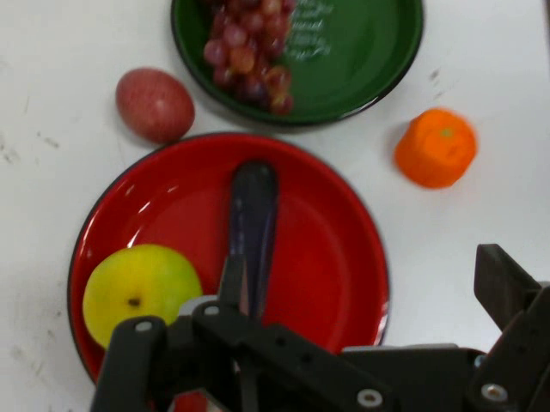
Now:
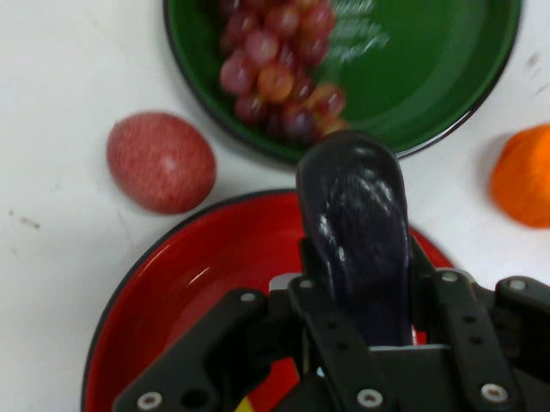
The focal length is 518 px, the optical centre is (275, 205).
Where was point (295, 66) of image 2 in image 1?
[258, 53]
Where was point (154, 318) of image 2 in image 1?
[131, 220]
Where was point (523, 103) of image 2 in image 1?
[425, 103]
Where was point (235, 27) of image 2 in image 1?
[218, 21]
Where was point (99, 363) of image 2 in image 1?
[86, 240]
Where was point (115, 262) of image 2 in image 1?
[109, 179]
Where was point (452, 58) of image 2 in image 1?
[375, 64]
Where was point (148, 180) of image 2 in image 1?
[142, 110]
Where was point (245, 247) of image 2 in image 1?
[207, 178]
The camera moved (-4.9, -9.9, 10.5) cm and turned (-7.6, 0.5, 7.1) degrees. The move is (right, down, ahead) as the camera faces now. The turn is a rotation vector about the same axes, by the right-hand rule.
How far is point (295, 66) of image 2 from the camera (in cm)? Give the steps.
Match in image 1: (258, 53)
Lens distortion: small
Corrected for the turn = (258, 53) rotated by (7.6, -0.5, -7.1) degrees = (229, -21)
Shift in y = -21 - 66 = -87 px
Pixels from centre = -21 - 205 = -226 px
Depth = (focal length × move down - pixels from centre × move ahead) / shift = (518 × (-9.9) - (-226) × 10.5) / (-87) = (-5128.2 - (-2373)) / (-87) = -2755.2 / (-87) = 31.7 cm
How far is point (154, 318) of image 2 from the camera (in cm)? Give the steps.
Match in image 1: (131, 220)
Lens distortion: small
Corrected for the turn = (131, 220) rotated by (7.6, -0.5, -7.1) degrees = (124, 169)
Shift in y = 169 - 318 = -149 px
Pixels from centre = 169 - 205 = -36 px
Depth = (focal length × move down - pixels from centre × move ahead) / shift = (518 × (-9.9) - (-36) × 10.5) / (-149) = (-5128.2 - (-378)) / (-149) = -4750.2 / (-149) = 31.9 cm
